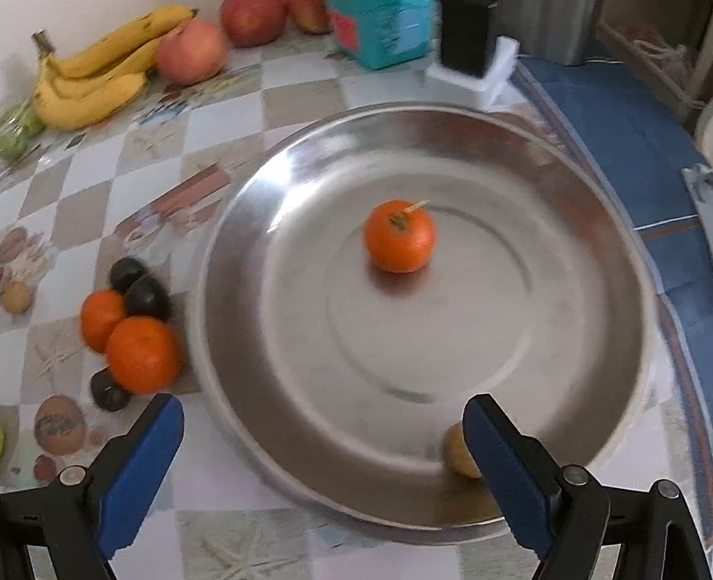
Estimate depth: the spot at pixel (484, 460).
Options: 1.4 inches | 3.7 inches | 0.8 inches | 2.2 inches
3.7 inches
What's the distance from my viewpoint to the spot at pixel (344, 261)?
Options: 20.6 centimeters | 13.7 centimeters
20.6 centimeters
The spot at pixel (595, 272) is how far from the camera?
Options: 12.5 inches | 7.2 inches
7.2 inches
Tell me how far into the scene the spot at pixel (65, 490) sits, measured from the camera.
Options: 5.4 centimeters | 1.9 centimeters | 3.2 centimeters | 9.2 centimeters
5.4 centimeters
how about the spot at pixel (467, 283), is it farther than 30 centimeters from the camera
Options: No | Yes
No
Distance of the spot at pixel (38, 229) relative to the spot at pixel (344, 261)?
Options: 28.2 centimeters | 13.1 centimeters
28.2 centimeters
